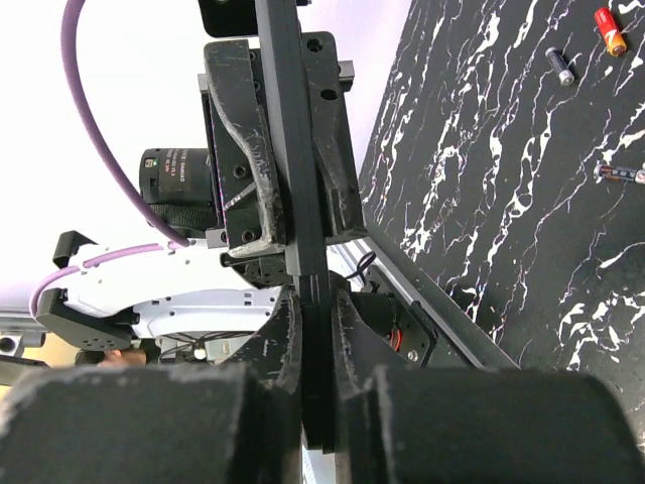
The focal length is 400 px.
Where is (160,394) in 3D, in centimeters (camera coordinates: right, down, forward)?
(-1.4, 1.3, 3.3)

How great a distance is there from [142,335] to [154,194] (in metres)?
0.245

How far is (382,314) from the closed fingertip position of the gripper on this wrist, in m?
0.398

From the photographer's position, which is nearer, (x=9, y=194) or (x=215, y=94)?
(x=215, y=94)

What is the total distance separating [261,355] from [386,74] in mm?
699

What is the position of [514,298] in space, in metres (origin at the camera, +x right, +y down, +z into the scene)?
(0.180, 0.051, 0.377)

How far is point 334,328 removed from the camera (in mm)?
104

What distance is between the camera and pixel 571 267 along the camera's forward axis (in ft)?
1.067

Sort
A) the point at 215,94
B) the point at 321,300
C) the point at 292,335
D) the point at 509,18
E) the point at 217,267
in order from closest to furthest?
1. the point at 292,335
2. the point at 321,300
3. the point at 215,94
4. the point at 217,267
5. the point at 509,18

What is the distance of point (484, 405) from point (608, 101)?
37.6 cm

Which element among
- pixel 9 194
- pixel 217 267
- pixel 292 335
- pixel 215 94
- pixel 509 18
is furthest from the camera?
pixel 9 194

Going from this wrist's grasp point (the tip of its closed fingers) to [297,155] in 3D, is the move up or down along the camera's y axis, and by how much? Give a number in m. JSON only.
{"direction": "up", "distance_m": 0.046}

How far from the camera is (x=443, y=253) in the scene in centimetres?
48.5

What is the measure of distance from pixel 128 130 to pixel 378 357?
694mm

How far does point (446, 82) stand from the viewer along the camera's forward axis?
52.0cm

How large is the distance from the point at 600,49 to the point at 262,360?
0.390 metres

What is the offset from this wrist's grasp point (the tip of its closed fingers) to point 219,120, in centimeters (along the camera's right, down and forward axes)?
(-4.8, -7.8, 3.5)

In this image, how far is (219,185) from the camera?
0.197m

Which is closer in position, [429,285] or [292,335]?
[292,335]

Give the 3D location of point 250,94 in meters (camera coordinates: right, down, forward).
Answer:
(-0.032, -0.065, 0.168)

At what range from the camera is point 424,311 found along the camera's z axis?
0.510 meters

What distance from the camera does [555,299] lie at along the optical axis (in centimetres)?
33.6

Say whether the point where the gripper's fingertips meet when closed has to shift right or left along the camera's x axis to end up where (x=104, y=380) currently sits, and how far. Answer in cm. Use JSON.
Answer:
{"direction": "left", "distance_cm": 1.7}

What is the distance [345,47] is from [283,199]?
24.91 inches

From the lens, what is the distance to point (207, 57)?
0.578 ft

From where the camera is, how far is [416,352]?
49.6cm

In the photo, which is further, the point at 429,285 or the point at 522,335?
the point at 429,285
